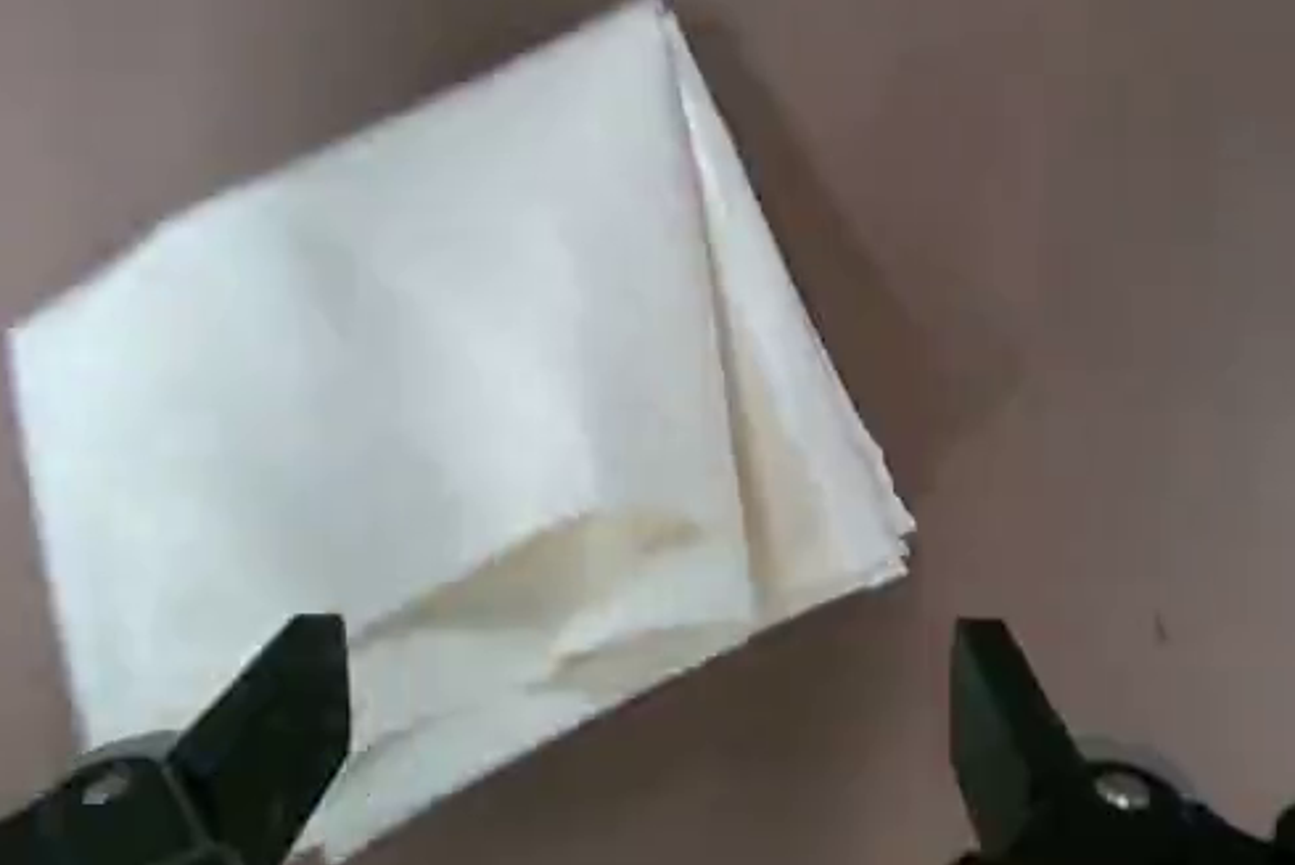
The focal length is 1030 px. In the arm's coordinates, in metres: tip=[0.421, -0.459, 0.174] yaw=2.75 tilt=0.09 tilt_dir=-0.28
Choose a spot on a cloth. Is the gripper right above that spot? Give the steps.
Cloth: pixel (442, 419)
Where the gripper would land: (731, 416)
Gap right in the picture ≈ -0.084 m
Gap up in the picture ≈ -0.002 m
Picture right, in the arm's axes = (cos(yaw), sin(yaw)) = (cos(2.75), sin(2.75)) = (-0.924, 0.382)
Picture up, in the arm's axes = (-sin(yaw), cos(yaw)) = (-0.382, -0.924)
Move = gap right × picture right + gap up × picture up = -0.084 × (-0.924, 0.382) + (-0.002) × (-0.382, -0.924) = (0.078, -0.030) m
New position = tip + move = (0.421, -0.459) + (0.078, -0.030) = (0.499, -0.489) m
Length of the move = √(0.078² + (-0.030)²) = 0.084 m
Lined up (within 0.02 m)? 0.084 ≥ 0.02, so no
